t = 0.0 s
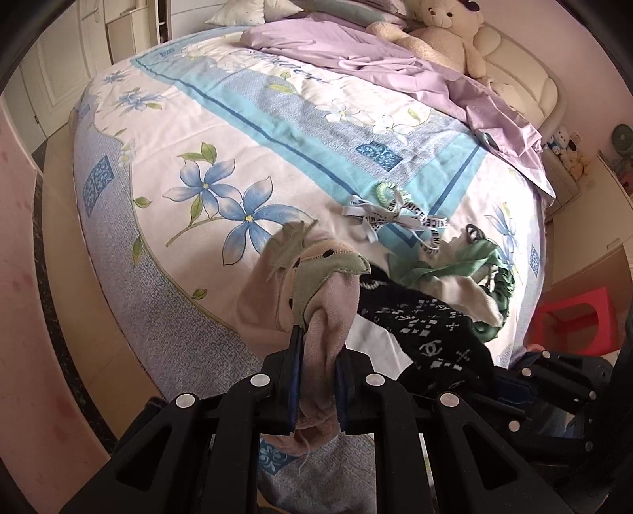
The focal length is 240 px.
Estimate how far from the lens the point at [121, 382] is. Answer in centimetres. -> 28 centimeters or so.
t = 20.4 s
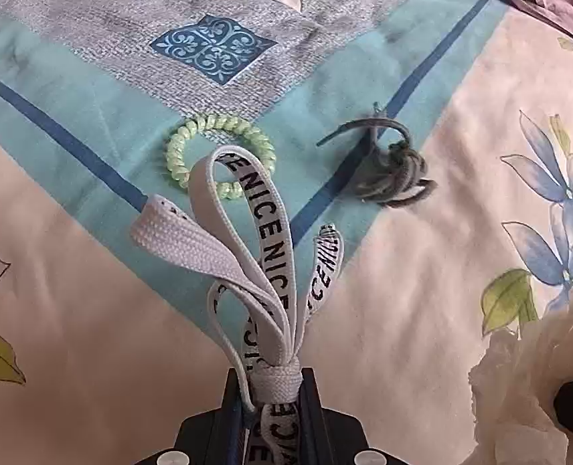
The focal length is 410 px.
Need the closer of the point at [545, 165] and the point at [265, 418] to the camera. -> It looks like the point at [265, 418] is nearer.
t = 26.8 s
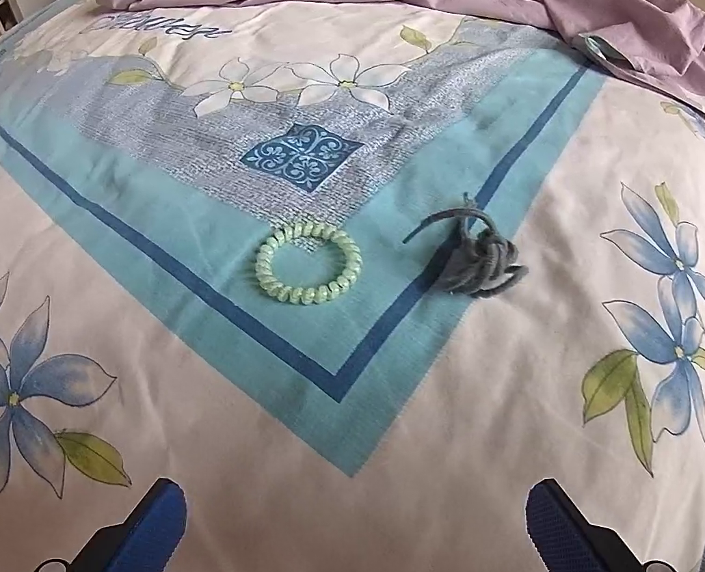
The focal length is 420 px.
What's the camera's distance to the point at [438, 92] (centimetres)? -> 38 centimeters.
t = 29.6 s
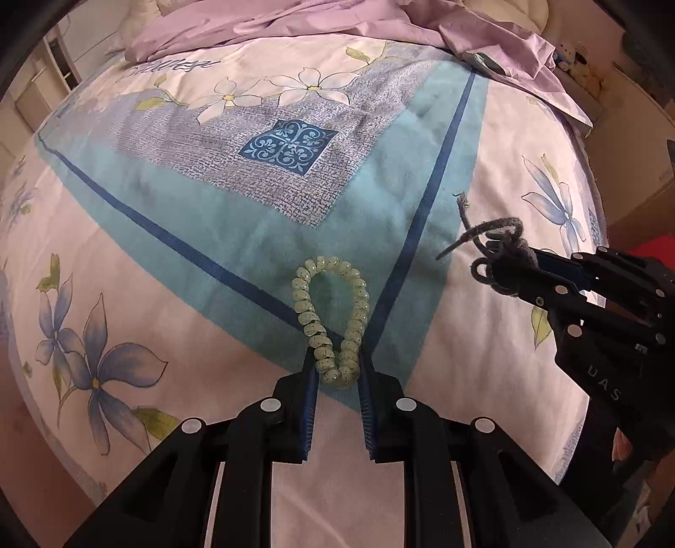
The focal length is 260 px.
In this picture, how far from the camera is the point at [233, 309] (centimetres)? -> It's about 15 centimeters away.
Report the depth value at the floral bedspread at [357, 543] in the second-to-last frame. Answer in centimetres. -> Approximately 16 centimeters.
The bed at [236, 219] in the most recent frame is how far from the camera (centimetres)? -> 17 centimeters or so.
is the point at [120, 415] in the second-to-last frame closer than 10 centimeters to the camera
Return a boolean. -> False
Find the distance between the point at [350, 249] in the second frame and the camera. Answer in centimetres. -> The depth is 22 centimeters.
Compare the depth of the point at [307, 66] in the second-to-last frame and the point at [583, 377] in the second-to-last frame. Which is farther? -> The point at [307, 66] in the second-to-last frame sits farther back.
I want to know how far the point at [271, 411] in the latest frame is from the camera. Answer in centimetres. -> Its depth is about 7 centimeters.
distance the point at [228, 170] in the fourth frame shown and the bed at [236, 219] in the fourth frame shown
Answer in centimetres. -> It's about 6 centimeters.
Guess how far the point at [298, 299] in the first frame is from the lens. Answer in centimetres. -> I'd say 11 centimeters.
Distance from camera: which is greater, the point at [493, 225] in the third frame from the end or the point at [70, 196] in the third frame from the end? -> I'd go with the point at [493, 225] in the third frame from the end.
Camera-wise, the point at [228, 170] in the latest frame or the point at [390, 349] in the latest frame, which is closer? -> The point at [390, 349] in the latest frame is closest.
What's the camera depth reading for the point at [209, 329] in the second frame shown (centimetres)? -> Roughly 19 centimeters from the viewpoint.
